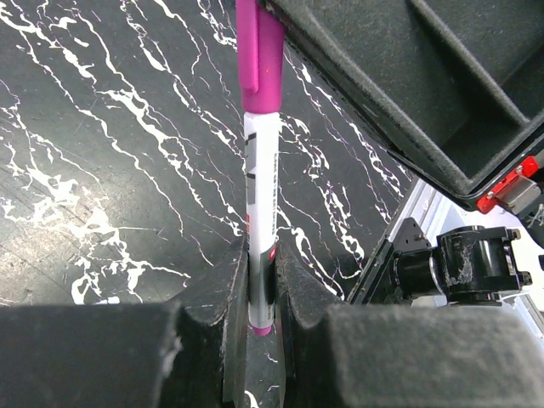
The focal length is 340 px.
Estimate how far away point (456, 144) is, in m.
0.10
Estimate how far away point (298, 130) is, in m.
0.43
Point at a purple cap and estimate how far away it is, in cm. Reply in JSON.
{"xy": [261, 33], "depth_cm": 7.5}
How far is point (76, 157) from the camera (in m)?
0.26
